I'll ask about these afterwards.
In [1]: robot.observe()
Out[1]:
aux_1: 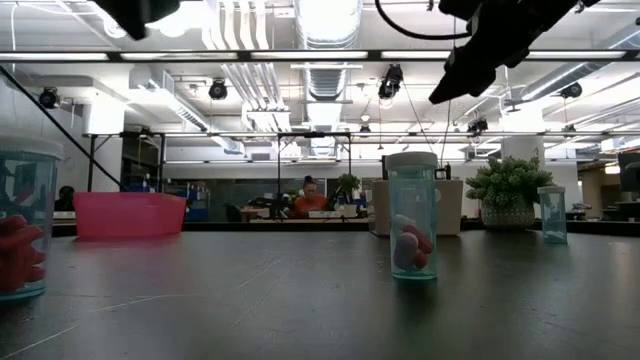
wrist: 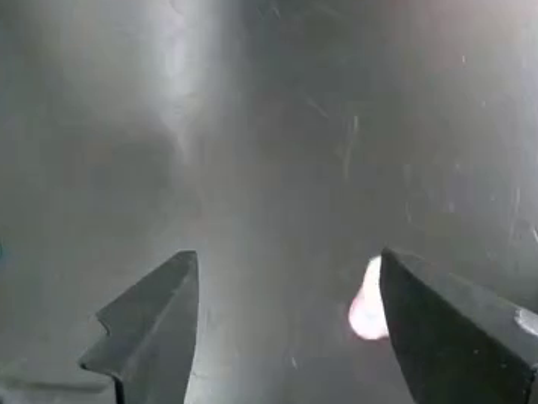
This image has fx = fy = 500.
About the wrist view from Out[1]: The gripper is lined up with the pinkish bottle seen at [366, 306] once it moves 1.6 in to the right and 2.9 in down.
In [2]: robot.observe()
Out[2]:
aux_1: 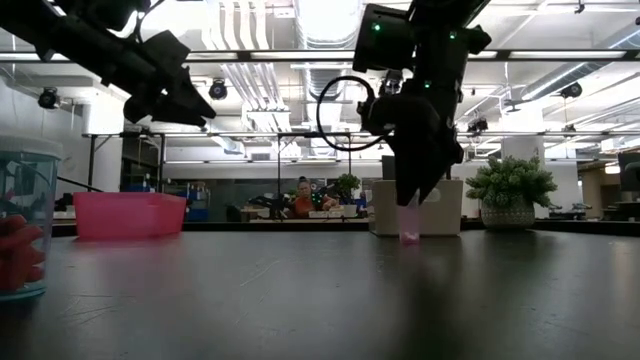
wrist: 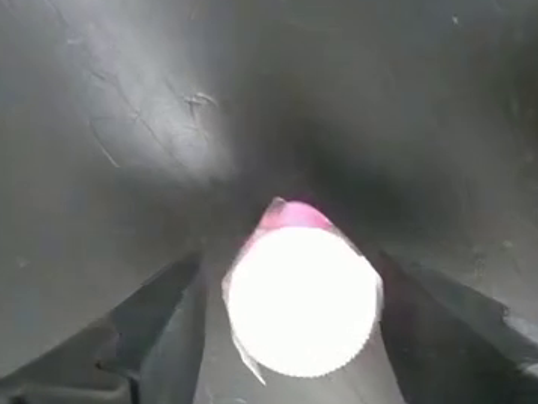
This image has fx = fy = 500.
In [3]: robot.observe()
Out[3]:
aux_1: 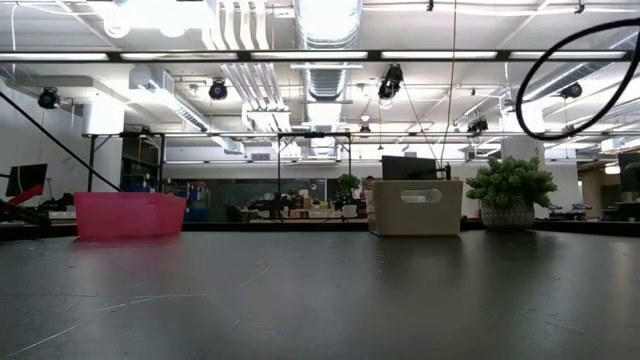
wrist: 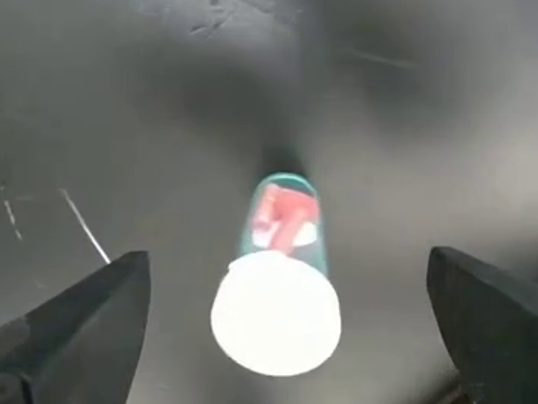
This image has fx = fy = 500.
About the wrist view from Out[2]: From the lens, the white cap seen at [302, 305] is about 3.6 in away.
